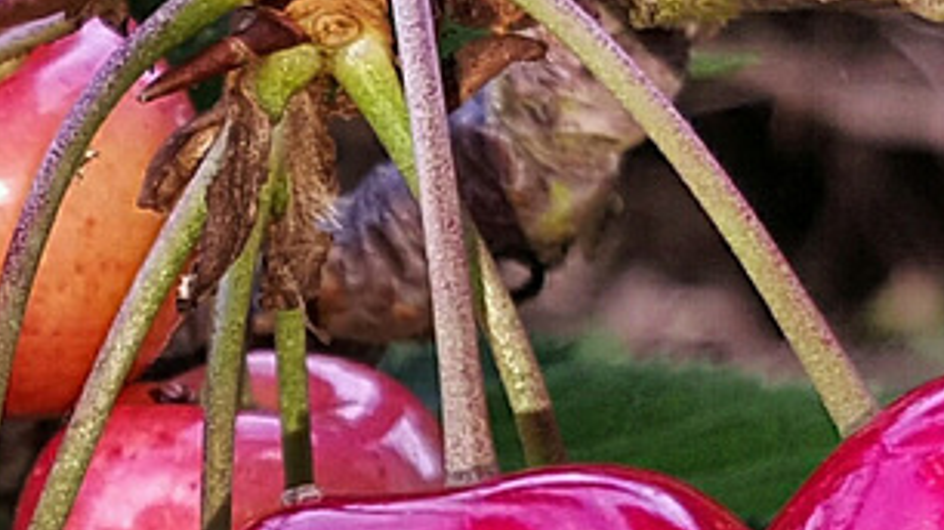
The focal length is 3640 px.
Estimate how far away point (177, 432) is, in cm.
13.9
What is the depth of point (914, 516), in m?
0.112
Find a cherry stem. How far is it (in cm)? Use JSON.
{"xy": [29, 251], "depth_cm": 12.5}
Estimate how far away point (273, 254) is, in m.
0.135
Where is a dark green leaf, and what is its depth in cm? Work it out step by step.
Pixel: (670, 420)
Edges: (390, 358), (825, 454)
Apparent size = √((825 − 390)² + (454 − 358)²) = 445 px
Real size ≈ 2.0 cm
Depth = focal length × real size ÷ apparent size = 3640 × 2.0 ÷ 445 = 16.4 cm
